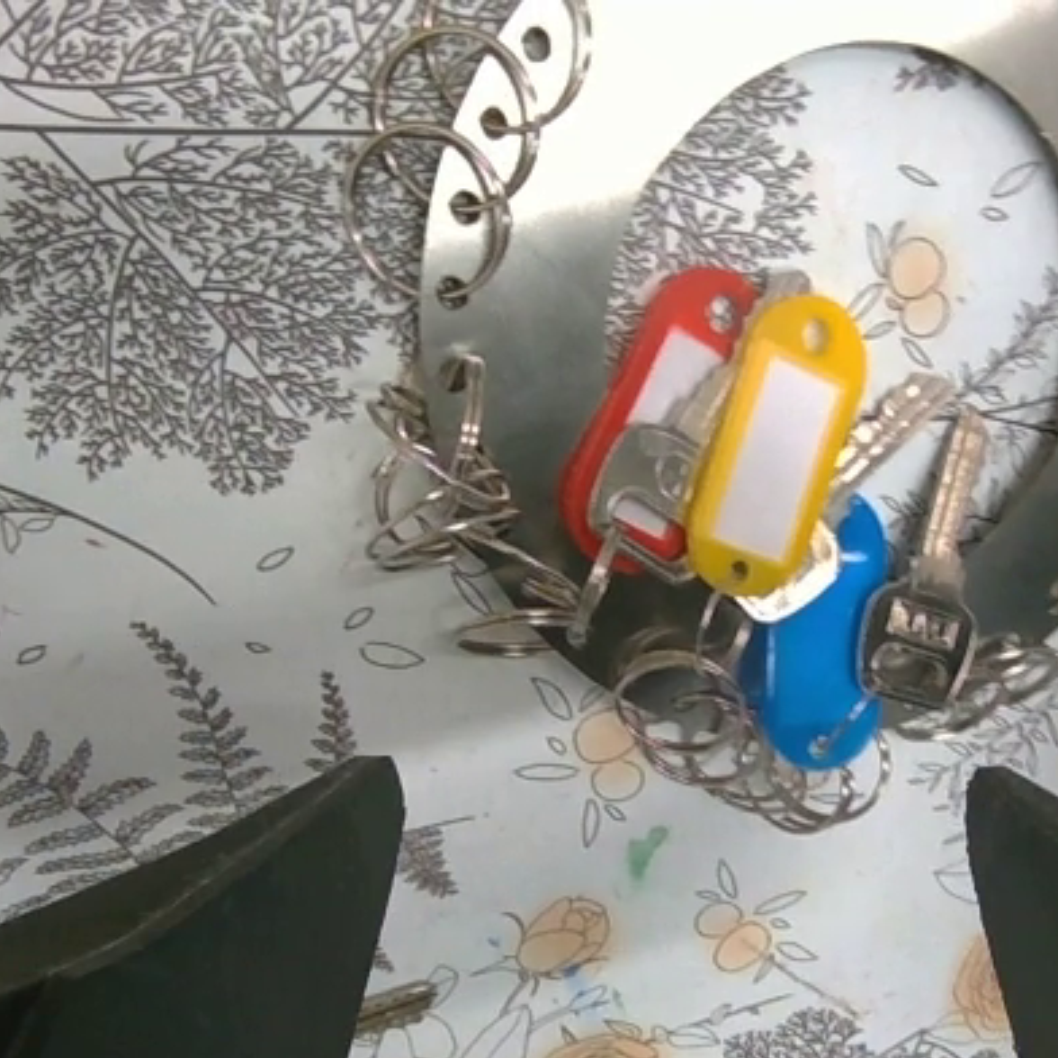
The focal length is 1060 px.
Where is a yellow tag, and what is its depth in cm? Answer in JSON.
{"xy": [759, 492], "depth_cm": 16.8}
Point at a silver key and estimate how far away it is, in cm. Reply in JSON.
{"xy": [910, 403], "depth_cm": 18.1}
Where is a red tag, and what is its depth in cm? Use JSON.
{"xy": [689, 336], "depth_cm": 16.1}
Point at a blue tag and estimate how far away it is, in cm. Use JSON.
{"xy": [808, 700], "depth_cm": 18.0}
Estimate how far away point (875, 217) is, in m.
0.167
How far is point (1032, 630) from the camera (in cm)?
20.6
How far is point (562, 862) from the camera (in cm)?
19.8
